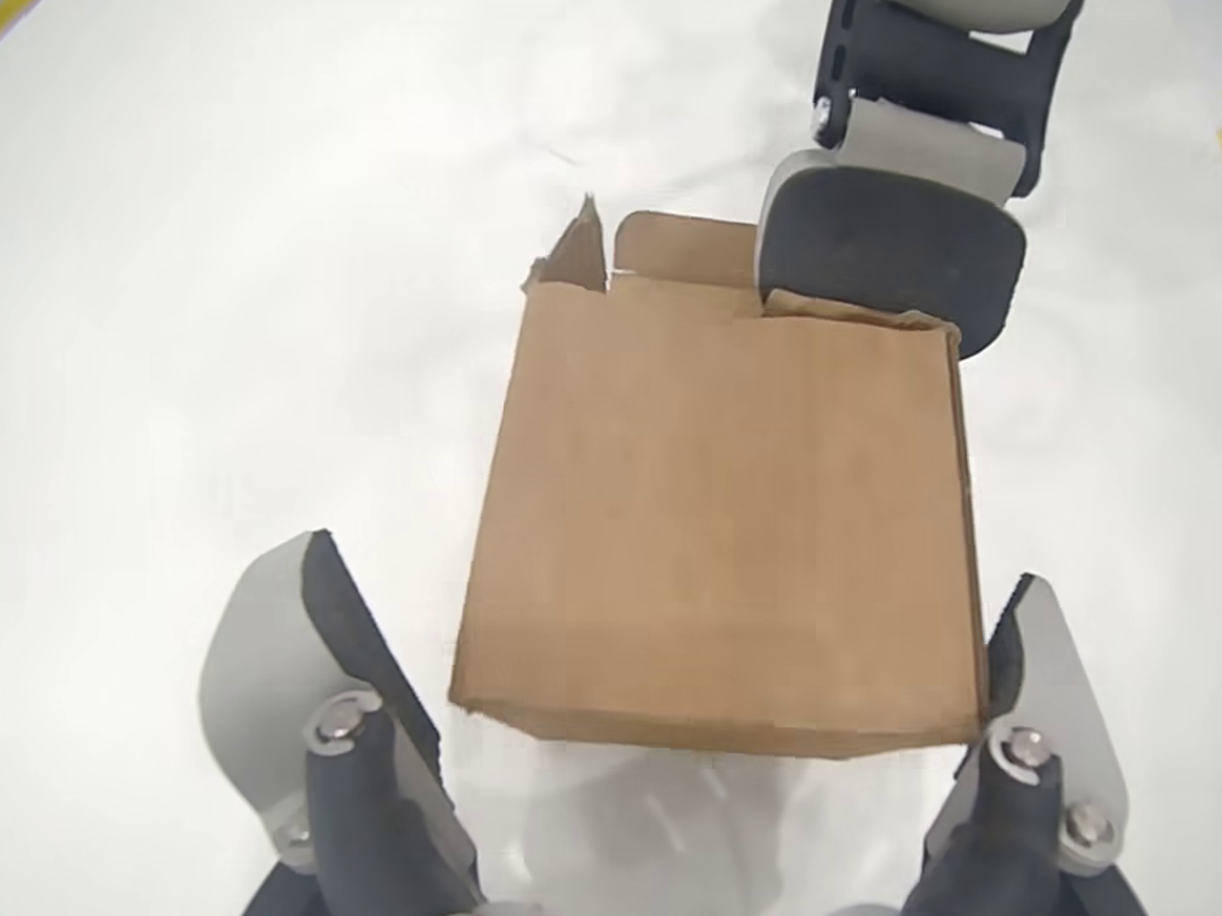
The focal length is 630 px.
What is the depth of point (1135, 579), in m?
0.199
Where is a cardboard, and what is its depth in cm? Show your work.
Position in the image: (724, 547)
Opposite edges: (494, 458), (972, 530)
Size in pixels = sqrt((972 - 494)**2 + (530 - 458)**2) = 483 px
Real size ~ 8.2 cm
Depth = focal length * real size / size in pixels = 630 * 8.2 / 483 = 10.7 cm
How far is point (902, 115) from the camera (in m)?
0.122
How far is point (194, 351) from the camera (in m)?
0.202
